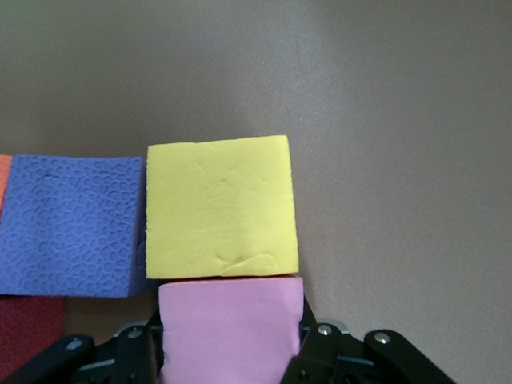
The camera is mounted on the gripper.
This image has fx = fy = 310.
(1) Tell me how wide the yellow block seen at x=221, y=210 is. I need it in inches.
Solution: about 2.4 in
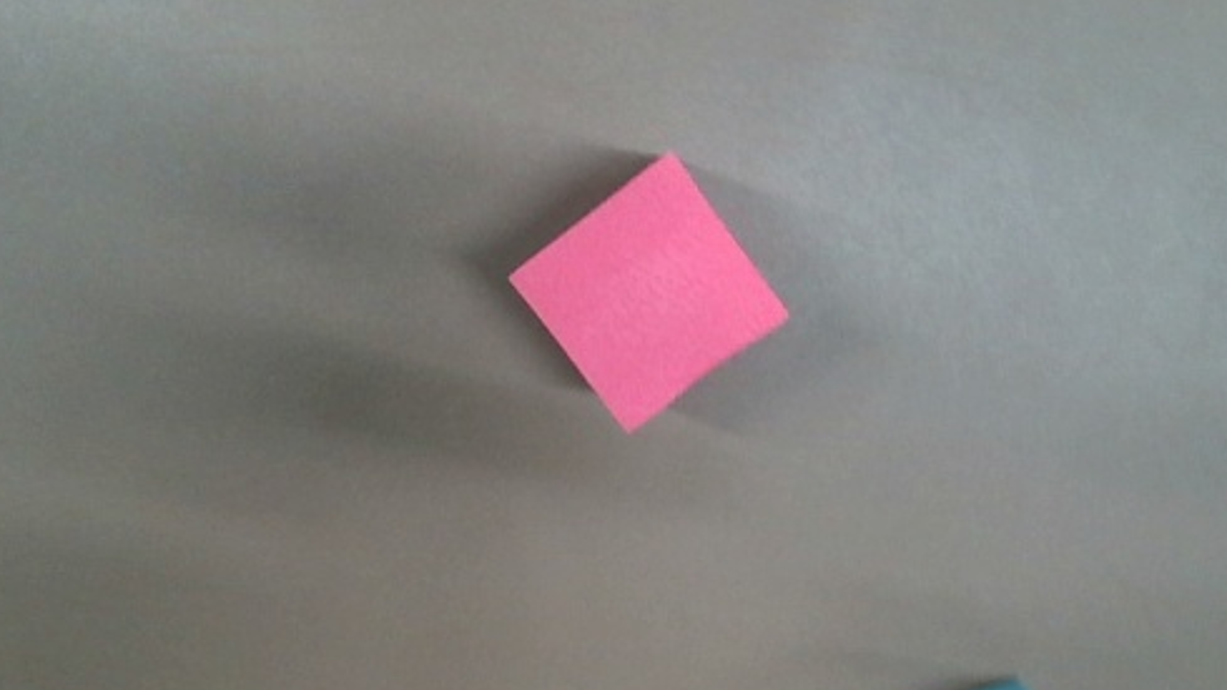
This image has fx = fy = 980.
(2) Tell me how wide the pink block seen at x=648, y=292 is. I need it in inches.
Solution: about 2.3 in
